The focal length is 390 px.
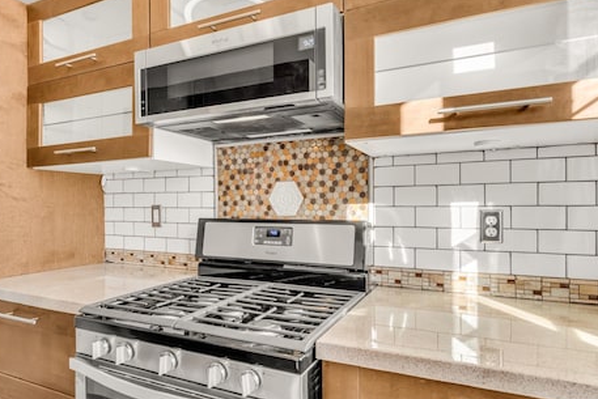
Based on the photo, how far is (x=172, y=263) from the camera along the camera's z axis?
201cm

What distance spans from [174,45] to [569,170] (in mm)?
1429

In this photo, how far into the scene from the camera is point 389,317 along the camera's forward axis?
1.15 m

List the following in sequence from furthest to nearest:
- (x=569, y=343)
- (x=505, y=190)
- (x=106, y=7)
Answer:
1. (x=106, y=7)
2. (x=505, y=190)
3. (x=569, y=343)

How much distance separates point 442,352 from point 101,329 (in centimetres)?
101

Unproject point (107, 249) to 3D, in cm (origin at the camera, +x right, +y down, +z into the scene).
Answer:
(-111, 29, 225)

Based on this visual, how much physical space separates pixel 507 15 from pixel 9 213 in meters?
2.10

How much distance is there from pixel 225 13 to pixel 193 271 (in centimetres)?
119

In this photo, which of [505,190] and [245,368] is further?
[505,190]

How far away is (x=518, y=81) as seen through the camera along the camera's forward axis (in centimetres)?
109

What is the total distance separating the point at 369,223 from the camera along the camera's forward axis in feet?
5.12

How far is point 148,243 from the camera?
2.10 metres

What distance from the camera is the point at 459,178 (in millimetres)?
1438

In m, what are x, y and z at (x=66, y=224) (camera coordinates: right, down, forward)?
(-1.23, 0.13, 2.03)

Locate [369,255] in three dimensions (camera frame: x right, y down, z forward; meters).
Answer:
(0.28, 0.22, 1.53)

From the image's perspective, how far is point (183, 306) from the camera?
127cm

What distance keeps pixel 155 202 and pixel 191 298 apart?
87 centimetres

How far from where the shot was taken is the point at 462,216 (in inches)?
56.4

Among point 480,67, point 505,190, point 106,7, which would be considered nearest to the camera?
point 480,67

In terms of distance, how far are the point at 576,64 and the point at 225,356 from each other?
117cm

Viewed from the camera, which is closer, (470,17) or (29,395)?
(470,17)

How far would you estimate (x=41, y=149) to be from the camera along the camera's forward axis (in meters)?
1.82

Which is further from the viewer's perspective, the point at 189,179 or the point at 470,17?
the point at 189,179
